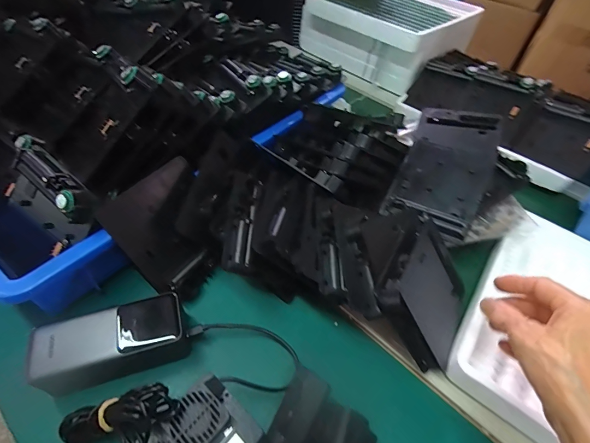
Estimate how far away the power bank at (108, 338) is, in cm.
31.9
